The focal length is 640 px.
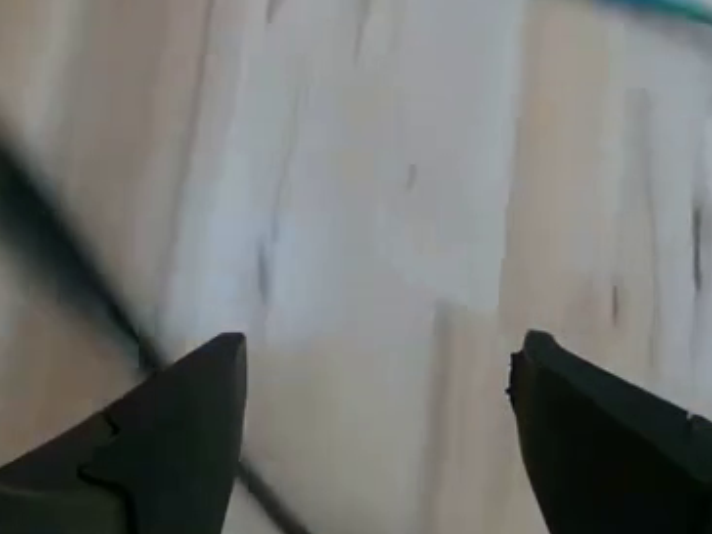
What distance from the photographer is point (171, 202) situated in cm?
15.5

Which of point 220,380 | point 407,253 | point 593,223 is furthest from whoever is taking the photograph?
point 593,223

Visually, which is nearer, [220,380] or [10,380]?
[220,380]

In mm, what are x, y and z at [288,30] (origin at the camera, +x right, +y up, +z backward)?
(-19, 65, -172)

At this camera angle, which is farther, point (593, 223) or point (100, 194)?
point (593, 223)

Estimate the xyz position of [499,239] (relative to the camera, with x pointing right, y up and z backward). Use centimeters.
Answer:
(4.3, 0.8, -19.5)

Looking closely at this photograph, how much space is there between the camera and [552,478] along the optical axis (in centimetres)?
9.0

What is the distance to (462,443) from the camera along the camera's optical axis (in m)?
0.183

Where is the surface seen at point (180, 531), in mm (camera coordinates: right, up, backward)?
(-20, -30, -72)

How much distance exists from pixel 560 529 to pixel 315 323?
9.1cm

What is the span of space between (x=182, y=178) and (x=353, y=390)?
0.233 ft

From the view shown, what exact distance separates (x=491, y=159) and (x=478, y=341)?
5.5cm

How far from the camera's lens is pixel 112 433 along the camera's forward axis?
2.67 inches

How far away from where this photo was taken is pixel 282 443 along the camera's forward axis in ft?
0.532

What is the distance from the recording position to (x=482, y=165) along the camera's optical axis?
0.194m

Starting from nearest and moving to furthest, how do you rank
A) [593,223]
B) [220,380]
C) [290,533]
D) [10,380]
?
[220,380]
[10,380]
[290,533]
[593,223]

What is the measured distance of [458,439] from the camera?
0.183 meters

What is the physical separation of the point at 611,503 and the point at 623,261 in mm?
152

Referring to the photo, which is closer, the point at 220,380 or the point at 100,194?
the point at 220,380

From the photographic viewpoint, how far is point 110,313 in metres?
0.147

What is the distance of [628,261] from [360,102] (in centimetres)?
10.5

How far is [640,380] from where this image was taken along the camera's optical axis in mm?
213

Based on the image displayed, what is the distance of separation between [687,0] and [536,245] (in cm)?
11.9
